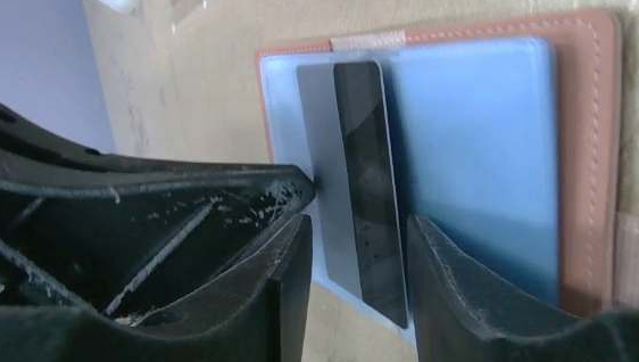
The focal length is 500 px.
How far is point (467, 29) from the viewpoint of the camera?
0.393ft

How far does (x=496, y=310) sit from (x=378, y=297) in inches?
3.77

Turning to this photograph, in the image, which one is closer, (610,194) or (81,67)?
(610,194)

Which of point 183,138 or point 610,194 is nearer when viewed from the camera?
point 610,194

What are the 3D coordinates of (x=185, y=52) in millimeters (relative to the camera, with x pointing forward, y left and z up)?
(328, 86, 83)

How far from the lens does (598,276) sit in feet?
0.340

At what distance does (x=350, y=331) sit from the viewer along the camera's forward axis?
0.711ft

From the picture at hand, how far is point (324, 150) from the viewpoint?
0.579 feet

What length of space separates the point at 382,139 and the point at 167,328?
8.9cm

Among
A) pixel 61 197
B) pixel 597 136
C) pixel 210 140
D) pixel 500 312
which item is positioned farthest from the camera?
pixel 210 140

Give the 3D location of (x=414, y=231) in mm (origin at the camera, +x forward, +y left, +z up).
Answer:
(126, -25, -13)

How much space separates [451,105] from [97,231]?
121 mm

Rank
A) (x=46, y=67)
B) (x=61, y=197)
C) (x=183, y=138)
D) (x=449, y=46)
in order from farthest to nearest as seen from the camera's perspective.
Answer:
(x=46, y=67), (x=183, y=138), (x=61, y=197), (x=449, y=46)

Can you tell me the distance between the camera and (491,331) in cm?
6.2

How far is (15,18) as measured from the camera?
2.245 feet

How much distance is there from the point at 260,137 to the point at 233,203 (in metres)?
0.080

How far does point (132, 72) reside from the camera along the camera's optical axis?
0.495 m

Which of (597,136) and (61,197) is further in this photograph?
(61,197)

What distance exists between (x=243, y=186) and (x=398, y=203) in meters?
0.056

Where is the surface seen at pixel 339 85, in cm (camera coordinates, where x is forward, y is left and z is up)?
(15.6, -0.7, 3.0)

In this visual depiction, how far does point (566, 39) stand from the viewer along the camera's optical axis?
98 millimetres

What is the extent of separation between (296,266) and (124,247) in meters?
0.094

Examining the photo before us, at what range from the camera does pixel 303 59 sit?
18.8cm
